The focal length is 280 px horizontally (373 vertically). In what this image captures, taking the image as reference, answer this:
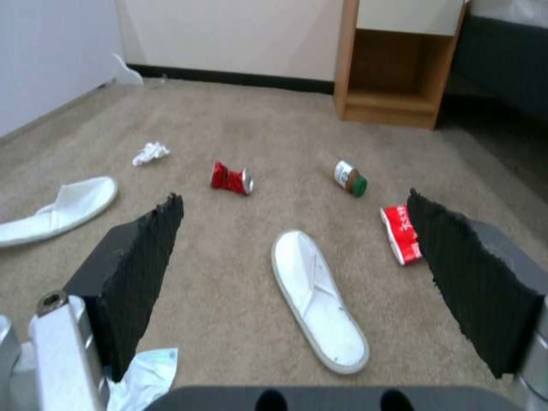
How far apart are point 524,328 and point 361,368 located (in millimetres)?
380

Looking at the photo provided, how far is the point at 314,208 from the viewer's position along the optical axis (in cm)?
73.0

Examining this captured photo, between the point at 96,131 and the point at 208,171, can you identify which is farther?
the point at 96,131

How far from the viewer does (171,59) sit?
4.769ft

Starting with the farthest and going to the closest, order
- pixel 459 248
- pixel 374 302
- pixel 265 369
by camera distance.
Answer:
pixel 374 302
pixel 265 369
pixel 459 248

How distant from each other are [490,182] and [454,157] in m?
0.142

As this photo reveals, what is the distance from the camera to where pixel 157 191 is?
0.741 m

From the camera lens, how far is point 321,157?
891mm

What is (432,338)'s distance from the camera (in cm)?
47.5

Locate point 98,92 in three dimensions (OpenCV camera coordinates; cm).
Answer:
(-81.1, -39.6, 127.7)

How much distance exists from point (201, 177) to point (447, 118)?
114.7cm

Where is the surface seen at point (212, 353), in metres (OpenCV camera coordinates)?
(-0.097, 0.173, 0.436)

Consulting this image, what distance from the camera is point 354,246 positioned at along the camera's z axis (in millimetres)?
630

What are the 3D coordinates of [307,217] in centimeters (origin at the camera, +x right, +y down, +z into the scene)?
(8.3, 2.0, 69.6)

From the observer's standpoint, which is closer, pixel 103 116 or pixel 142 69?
pixel 103 116

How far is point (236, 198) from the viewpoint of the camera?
0.740 m

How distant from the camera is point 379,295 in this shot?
0.536 meters

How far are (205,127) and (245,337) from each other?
74.5 centimetres

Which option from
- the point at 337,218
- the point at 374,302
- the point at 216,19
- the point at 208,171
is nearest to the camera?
the point at 374,302

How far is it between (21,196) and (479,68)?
4.599 feet

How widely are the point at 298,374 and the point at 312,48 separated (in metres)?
1.250

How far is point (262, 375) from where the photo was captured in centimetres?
41.8

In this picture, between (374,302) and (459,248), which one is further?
(374,302)
